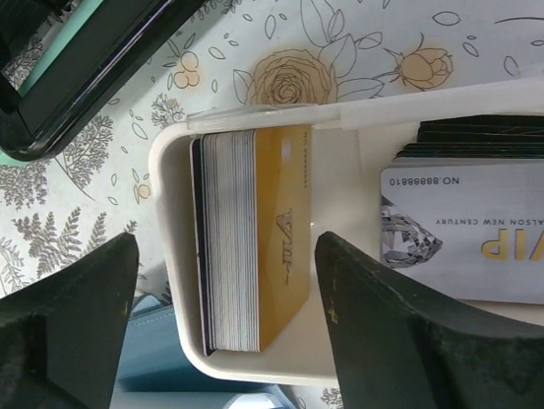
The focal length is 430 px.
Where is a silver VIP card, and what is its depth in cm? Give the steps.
Position in the image: (510, 232)
Edge pixels: (511, 162), (511, 301)
Apparent size = 301 − 162 = 139 px
True size ≈ 5.4 cm
Distance = focal length × true size / apparent size = 430 × 5.4 / 139 = 16.7 cm
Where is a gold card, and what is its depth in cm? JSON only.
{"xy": [283, 142], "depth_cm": 16.3}
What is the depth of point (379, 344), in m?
0.088
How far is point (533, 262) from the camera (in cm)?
15.7
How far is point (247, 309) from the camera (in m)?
0.158
